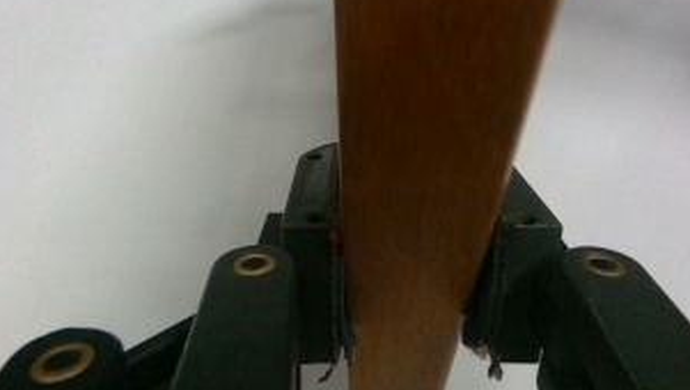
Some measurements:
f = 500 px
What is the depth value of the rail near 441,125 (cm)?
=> 6.0 centimeters
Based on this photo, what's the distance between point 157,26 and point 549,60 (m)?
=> 0.184 meters
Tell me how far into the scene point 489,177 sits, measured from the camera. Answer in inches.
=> 2.6 inches
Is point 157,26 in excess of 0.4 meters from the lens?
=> no
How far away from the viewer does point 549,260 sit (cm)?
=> 7.9 centimeters
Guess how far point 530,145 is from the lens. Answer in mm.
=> 198 millimeters
